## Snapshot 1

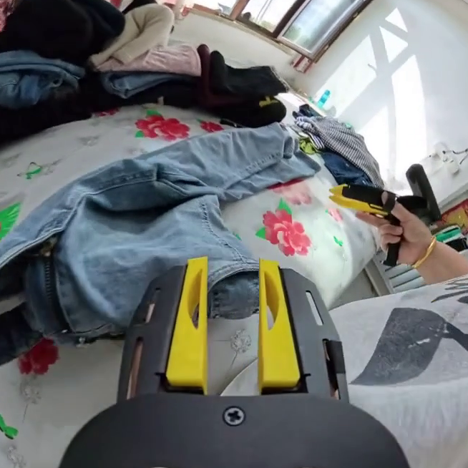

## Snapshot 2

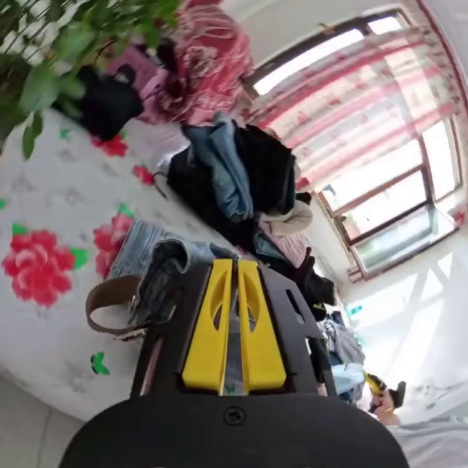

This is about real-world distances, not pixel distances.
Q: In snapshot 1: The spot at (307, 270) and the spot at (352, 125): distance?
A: about 2.761 meters
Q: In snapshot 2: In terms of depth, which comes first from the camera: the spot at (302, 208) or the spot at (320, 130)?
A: the spot at (302, 208)
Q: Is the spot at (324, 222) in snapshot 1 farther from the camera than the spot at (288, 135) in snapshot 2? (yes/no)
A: no
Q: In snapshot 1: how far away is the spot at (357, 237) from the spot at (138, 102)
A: about 1.012 meters
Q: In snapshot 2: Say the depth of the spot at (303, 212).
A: about 1.128 meters
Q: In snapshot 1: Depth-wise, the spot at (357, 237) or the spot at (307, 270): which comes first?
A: the spot at (307, 270)
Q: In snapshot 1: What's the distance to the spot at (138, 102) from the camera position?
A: about 0.634 meters
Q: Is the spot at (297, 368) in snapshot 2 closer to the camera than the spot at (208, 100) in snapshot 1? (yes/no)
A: yes
